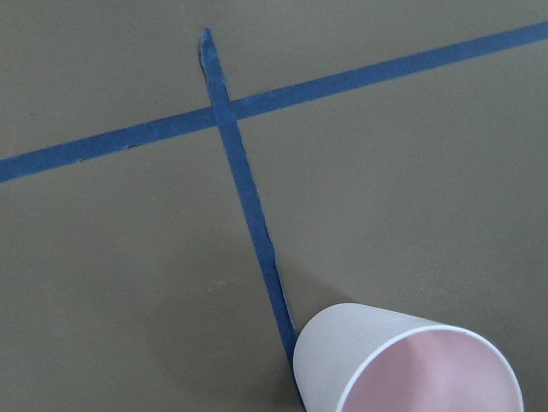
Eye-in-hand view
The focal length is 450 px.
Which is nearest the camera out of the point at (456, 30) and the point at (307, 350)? the point at (307, 350)
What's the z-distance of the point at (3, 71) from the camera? about 20.4 cm
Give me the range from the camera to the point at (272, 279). about 23.5 cm
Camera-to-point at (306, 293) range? about 23.9 cm
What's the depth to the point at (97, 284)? about 21.5 cm
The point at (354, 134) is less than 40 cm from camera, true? yep
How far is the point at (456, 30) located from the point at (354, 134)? about 8.7 cm
